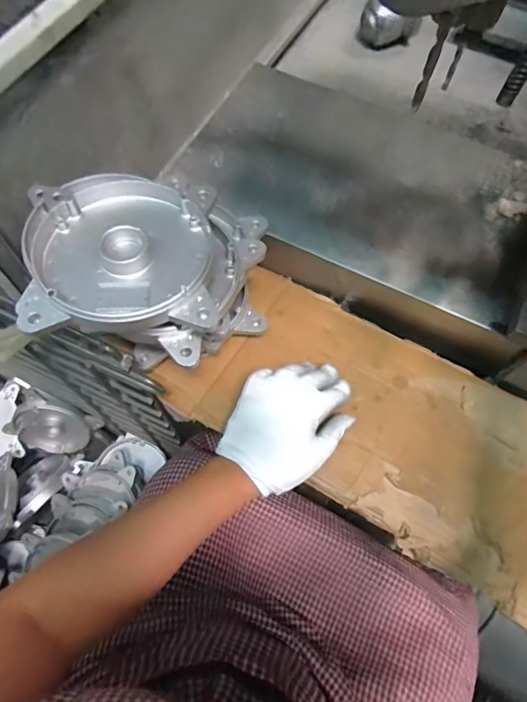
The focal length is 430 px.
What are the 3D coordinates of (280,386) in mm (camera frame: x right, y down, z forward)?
(17, 36, 426)

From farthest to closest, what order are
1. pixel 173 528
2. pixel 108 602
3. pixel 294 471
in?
pixel 294 471 → pixel 173 528 → pixel 108 602

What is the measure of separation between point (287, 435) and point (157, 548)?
15.0cm

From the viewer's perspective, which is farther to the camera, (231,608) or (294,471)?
(231,608)

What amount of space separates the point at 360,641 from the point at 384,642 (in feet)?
0.093

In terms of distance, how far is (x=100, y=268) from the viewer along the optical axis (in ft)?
1.141

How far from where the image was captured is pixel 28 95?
38.6 cm

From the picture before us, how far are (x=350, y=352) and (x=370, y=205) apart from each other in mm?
173

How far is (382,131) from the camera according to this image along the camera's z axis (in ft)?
1.871

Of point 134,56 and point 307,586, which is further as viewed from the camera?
point 307,586

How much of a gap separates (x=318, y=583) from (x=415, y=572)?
0.138 metres

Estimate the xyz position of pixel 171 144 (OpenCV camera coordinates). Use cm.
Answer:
(-12.9, -28.8, 62.9)

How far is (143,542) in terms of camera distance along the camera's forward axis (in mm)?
354

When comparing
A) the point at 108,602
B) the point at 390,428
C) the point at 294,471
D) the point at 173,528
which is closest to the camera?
the point at 108,602

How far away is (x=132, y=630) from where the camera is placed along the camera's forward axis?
44.6 cm

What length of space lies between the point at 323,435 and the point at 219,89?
22.01 inches

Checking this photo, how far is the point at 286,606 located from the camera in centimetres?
54.8

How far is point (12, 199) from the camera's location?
1.363 feet

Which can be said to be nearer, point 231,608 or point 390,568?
point 231,608

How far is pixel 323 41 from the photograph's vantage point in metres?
0.858

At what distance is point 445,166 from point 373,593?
1.806 ft

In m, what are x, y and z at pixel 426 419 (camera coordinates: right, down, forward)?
(0.172, 0.074, 0.461)

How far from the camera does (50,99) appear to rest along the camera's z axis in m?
0.411
